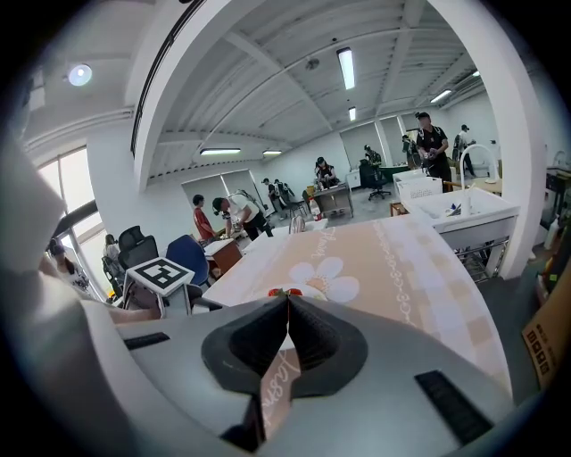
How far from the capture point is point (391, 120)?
3499 mm

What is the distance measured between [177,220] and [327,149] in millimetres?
5610

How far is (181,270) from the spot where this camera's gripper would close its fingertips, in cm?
14.5

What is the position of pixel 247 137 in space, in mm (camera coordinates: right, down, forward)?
(-1128, -2566, 3246)

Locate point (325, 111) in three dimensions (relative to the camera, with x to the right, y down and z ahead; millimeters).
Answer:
(1065, -3419, 3062)

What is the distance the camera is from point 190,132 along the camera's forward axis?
1.921 meters

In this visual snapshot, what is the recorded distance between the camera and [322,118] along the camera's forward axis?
321.0cm

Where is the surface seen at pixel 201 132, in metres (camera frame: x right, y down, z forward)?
(-1.764, -1.980, 2.103)

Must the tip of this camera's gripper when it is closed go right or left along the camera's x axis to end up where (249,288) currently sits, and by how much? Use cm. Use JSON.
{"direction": "left", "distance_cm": 9.6}

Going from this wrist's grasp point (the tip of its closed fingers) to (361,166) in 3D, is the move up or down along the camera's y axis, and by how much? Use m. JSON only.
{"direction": "up", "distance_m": 1.786}

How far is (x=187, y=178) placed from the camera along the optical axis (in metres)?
3.457

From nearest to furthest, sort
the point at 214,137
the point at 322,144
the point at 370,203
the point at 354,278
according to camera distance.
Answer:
1. the point at 354,278
2. the point at 214,137
3. the point at 370,203
4. the point at 322,144

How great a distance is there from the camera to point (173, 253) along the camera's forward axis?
3.852ft

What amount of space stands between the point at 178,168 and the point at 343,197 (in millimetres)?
4554

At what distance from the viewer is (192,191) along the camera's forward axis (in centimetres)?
361.4

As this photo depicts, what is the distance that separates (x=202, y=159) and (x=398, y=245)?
4.552 meters

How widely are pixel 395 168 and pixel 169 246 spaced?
619.2 cm

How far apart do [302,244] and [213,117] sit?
294.5cm

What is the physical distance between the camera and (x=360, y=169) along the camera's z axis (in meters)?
3.238

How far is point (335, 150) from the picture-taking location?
4.534 metres

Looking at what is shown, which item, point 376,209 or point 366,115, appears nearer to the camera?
point 376,209

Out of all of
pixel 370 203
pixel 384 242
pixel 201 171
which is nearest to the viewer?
pixel 384 242

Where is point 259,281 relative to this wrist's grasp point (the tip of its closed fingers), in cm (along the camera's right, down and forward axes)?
(-7.1, 8.7, 24.1)

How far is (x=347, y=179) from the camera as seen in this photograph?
4.889 metres

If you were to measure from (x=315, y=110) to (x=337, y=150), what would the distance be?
2178 mm

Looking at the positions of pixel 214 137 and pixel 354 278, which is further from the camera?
pixel 214 137

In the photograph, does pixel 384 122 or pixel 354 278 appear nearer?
pixel 354 278
